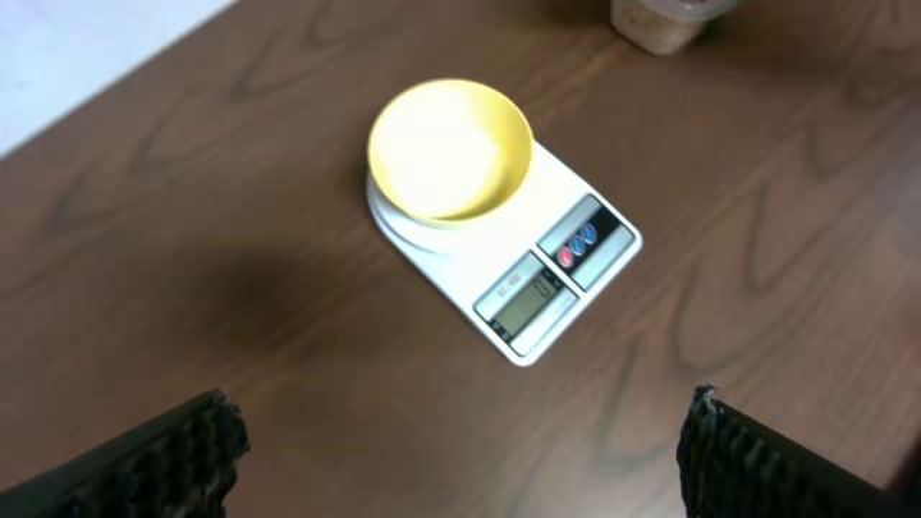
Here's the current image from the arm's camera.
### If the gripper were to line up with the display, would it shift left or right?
Right

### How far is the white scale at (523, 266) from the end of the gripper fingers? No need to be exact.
28 centimetres

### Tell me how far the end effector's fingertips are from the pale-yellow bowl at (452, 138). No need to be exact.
31 centimetres

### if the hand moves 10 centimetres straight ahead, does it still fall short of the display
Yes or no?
Yes

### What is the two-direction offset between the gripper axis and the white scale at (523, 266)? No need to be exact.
Right 5 centimetres and down 10 centimetres

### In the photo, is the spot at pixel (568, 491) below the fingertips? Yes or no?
Yes

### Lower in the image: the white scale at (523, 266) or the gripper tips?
The gripper tips

